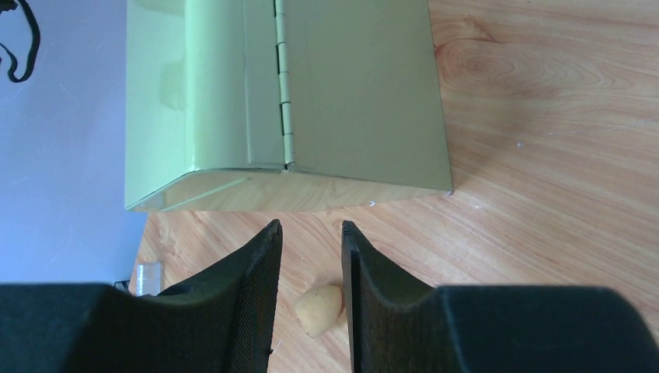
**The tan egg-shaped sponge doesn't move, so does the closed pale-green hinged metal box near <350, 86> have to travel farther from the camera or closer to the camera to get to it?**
farther

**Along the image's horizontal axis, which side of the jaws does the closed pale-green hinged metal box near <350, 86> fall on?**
right

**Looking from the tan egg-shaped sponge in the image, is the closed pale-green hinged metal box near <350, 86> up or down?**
up

